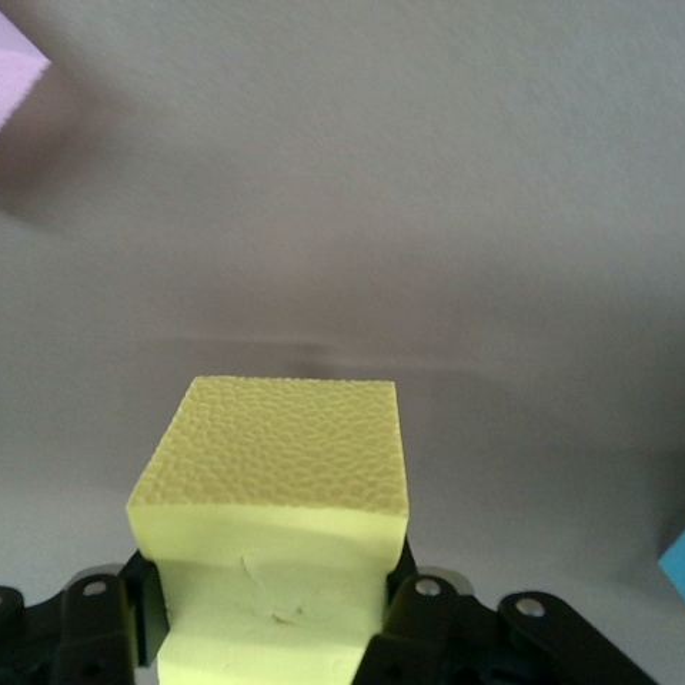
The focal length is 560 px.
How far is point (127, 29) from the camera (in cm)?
18.0
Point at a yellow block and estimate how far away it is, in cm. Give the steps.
Location: (269, 507)
Edges: (133, 530), (404, 530)
Size in the image = 404 - 133 = 271 px
True size ≈ 5.9 cm
Depth = focal length * true size / size in the image = 560 * 5.9 / 271 = 12.2 cm
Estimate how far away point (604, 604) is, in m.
0.251
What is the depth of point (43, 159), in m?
0.196
